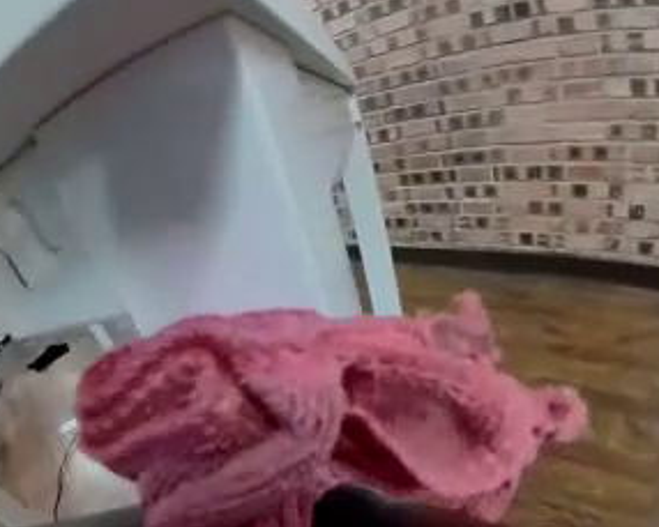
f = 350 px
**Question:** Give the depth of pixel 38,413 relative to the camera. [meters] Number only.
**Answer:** 1.18

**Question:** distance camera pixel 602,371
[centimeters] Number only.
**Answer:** 75

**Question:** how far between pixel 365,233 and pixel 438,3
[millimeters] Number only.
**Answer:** 904

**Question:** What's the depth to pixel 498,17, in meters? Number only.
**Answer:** 0.90

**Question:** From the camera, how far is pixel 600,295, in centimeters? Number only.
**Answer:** 101

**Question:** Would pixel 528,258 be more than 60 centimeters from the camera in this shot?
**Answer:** yes

